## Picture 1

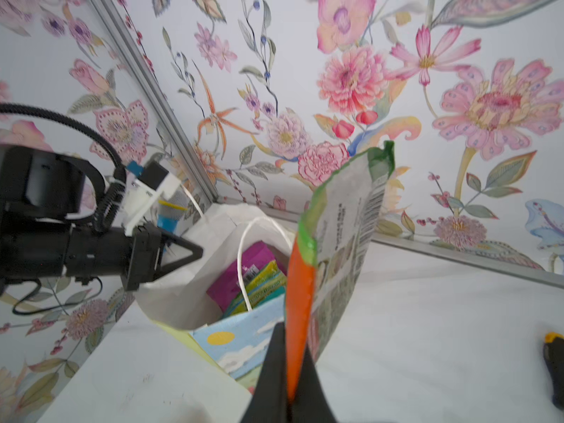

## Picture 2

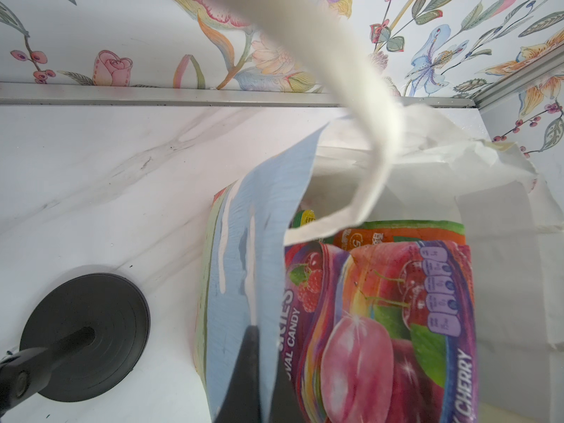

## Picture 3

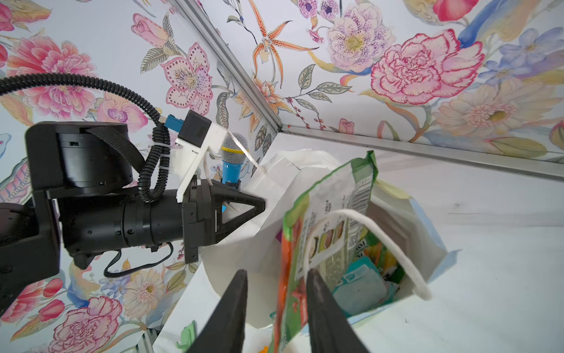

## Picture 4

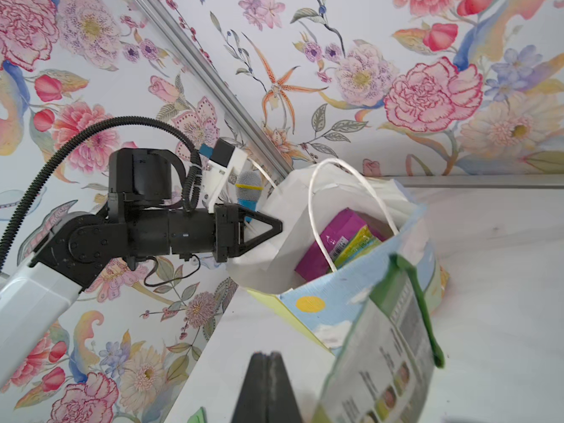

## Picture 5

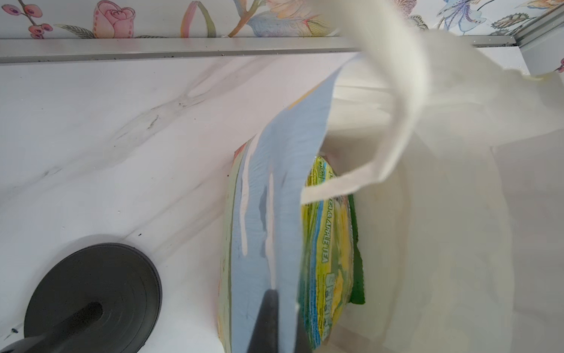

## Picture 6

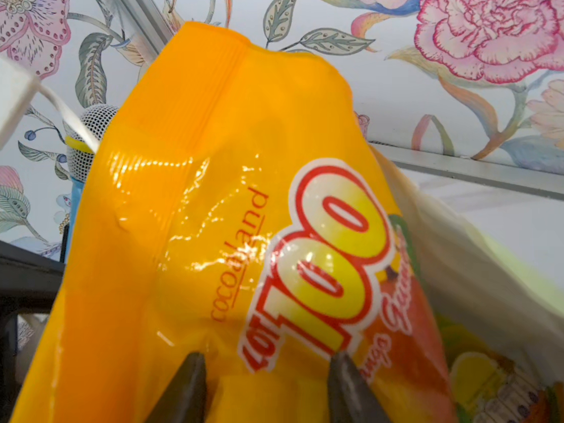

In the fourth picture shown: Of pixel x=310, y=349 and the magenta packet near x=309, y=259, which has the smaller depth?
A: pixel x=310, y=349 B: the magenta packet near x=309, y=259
B
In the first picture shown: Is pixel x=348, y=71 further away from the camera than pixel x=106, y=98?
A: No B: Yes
A
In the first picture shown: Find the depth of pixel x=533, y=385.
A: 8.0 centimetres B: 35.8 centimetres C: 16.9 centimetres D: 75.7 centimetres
B
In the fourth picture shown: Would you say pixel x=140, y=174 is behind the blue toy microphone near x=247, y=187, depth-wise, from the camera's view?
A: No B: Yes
A
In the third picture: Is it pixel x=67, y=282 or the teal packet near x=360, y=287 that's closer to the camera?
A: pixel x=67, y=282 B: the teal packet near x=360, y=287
B
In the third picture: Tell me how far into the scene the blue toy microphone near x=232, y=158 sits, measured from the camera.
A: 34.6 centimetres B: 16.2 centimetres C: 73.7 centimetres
A
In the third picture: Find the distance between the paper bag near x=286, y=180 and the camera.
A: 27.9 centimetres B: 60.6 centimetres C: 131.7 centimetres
A
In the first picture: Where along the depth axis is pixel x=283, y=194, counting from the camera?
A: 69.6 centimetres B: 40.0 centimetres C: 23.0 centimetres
A
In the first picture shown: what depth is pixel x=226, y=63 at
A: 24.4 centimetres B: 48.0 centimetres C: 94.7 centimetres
B
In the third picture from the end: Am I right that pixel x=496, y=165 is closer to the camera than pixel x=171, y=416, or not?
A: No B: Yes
B
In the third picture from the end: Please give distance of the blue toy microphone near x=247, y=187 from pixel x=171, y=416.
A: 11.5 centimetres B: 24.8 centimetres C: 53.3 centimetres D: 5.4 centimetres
C
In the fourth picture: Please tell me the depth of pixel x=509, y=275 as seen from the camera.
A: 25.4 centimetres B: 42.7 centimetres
B
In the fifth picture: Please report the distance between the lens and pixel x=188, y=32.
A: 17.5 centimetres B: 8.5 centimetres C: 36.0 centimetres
C
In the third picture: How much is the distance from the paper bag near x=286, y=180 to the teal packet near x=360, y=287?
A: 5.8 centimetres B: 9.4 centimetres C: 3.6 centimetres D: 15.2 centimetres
D
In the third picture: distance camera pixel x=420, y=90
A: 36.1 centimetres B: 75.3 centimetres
A
